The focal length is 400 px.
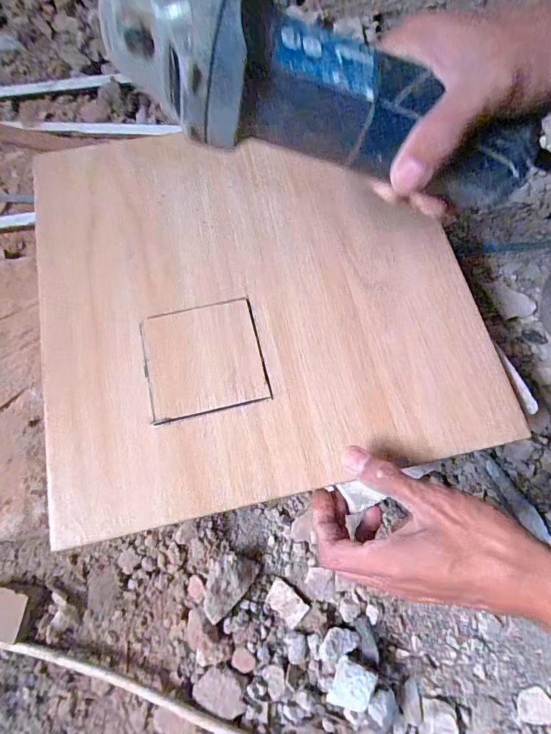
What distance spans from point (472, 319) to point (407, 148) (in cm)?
20.3

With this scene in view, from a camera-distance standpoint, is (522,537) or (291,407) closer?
(522,537)

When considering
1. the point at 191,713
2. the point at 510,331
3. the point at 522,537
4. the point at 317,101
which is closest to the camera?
the point at 317,101

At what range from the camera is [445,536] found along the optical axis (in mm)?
255

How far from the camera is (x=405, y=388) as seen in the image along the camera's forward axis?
0.350 meters

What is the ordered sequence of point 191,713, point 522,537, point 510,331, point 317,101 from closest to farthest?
point 317,101, point 522,537, point 191,713, point 510,331

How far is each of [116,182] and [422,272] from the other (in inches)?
12.63

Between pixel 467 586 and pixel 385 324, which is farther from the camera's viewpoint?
pixel 385 324

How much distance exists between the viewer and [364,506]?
0.333 m

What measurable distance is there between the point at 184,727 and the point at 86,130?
0.669 metres

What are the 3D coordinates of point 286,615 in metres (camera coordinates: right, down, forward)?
(0.010, 0.235, 0.378)

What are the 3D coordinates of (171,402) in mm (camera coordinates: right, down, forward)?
(-88, 30, 339)

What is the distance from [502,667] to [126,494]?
1.249ft

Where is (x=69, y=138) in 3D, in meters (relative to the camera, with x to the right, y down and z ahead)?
(-0.272, -0.301, 0.526)

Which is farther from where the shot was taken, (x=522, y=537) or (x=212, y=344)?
(x=212, y=344)

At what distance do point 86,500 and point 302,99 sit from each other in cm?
31.4

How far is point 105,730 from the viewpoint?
1.158 feet

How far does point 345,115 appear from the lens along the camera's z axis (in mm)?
217

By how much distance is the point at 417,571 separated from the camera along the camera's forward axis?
0.257m

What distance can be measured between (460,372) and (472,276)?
18.7 centimetres

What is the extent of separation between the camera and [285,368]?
352 mm

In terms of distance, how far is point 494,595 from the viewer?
0.242m

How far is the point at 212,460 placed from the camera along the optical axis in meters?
0.327
